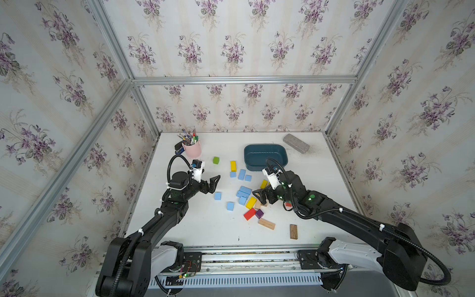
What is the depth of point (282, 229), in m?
0.831
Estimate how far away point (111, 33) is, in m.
0.770
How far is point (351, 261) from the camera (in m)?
0.567
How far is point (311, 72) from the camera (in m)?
0.974
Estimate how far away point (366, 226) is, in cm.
46.4
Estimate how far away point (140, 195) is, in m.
0.946
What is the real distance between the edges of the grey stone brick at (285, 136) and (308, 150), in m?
0.165
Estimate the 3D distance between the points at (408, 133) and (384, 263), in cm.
54.2
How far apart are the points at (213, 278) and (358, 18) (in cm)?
124.6
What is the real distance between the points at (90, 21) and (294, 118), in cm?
111.1
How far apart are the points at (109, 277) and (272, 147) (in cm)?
88.5
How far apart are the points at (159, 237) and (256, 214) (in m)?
0.468
